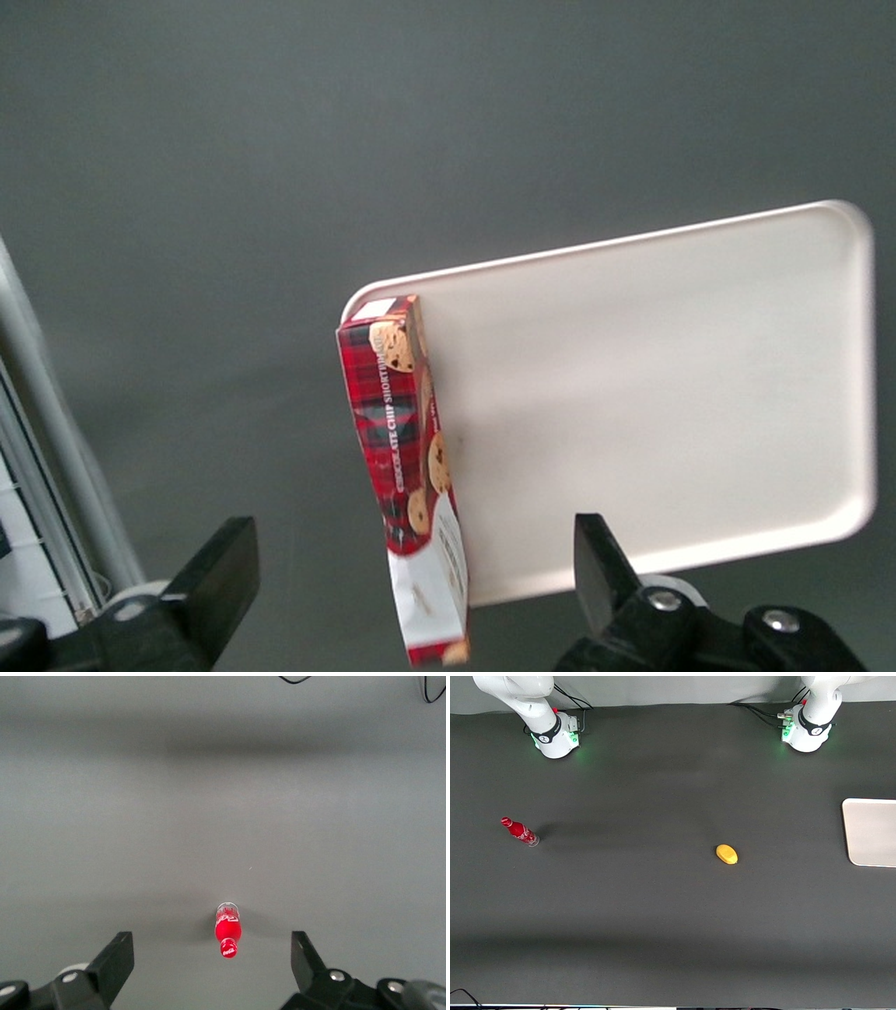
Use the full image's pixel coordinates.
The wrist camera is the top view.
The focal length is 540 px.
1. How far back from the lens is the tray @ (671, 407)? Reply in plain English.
In this image, the depth of the tray @ (671, 407) is roughly 34.8 centimeters.
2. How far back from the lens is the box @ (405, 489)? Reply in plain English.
In this image, the depth of the box @ (405, 489) is roughly 23.9 centimeters.
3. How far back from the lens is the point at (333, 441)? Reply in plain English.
In this image, the depth of the point at (333, 441) is roughly 35.3 centimeters.
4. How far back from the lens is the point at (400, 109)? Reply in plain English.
In this image, the depth of the point at (400, 109) is roughly 31.1 centimeters.
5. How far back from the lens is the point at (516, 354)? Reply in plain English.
In this image, the depth of the point at (516, 354) is roughly 33.9 centimeters.
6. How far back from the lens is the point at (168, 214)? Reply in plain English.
In this image, the depth of the point at (168, 214) is roughly 32.1 centimeters.
